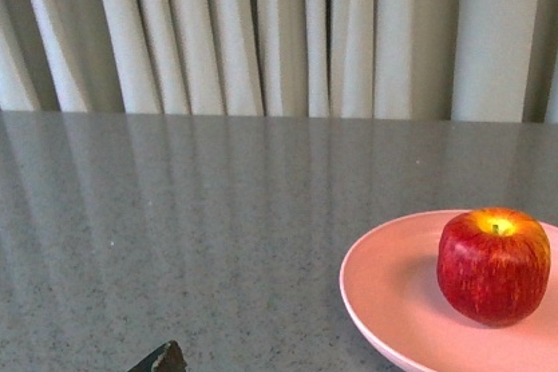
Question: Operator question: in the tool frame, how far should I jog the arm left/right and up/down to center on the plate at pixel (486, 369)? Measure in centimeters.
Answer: Move the gripper 6.9 centimeters right and 15.0 centimeters down.

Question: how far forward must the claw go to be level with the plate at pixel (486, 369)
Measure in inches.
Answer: Around 5.9 inches forward.

